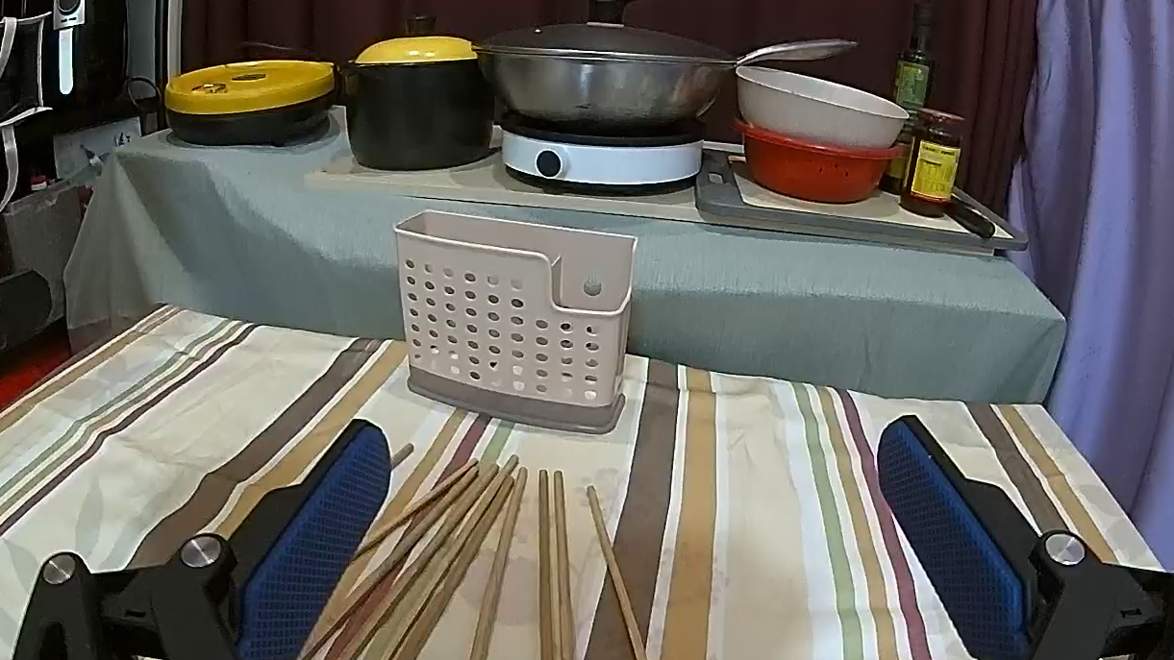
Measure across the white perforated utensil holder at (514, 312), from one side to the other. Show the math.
Actual size ≈ 15.9 cm
Opposite edges: (496, 415), (520, 222)
Size in the image = √((520 − 496)² + (415 − 222)²) = 194 px
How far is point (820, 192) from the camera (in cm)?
67.0
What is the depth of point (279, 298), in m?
0.650
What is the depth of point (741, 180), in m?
0.739
